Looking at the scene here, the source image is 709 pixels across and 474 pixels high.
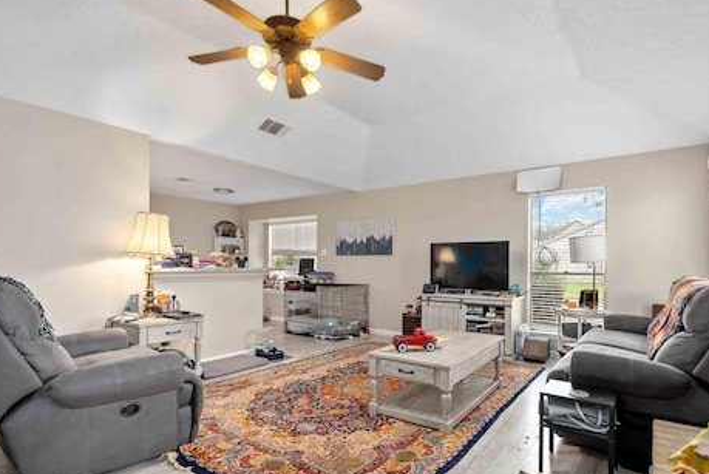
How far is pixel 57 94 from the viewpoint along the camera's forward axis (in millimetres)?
3427

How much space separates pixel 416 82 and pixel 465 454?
333cm

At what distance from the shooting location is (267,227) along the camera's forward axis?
8642 mm

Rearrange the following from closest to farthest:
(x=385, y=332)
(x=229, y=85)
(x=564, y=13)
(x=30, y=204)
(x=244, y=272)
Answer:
(x=564, y=13) → (x=30, y=204) → (x=229, y=85) → (x=244, y=272) → (x=385, y=332)

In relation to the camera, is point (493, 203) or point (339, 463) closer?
point (339, 463)

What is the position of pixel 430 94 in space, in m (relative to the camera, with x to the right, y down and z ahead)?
(0.84, -1.48, 3.99)

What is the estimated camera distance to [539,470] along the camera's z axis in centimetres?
182

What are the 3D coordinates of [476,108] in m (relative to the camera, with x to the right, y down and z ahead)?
(1.37, -1.38, 4.05)

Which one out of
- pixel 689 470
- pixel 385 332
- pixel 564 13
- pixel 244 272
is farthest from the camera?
pixel 385 332

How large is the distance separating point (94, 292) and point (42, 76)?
1.76 metres

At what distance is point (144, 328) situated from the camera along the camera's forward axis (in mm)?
3331

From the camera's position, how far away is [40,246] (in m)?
3.41

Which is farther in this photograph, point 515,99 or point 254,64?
point 515,99

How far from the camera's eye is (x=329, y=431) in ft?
7.99

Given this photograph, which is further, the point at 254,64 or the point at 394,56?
the point at 394,56

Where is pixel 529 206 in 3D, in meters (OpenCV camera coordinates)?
(2.32, -0.39, 4.66)

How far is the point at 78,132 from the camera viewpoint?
3647 mm

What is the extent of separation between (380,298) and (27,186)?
4336 millimetres

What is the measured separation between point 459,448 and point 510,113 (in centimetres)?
340

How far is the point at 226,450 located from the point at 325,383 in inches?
49.8

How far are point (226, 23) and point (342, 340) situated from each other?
400 cm

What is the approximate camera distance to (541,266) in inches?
179

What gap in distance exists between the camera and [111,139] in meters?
3.83
